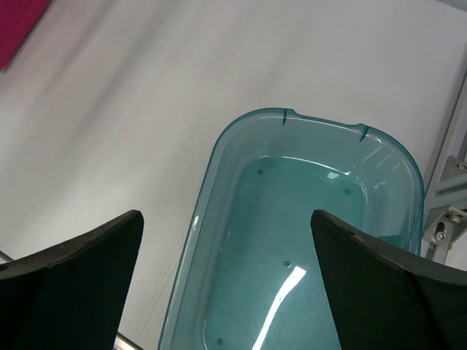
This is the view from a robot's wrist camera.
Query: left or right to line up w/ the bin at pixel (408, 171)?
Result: right
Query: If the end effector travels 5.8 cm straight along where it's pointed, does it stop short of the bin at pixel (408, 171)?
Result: yes
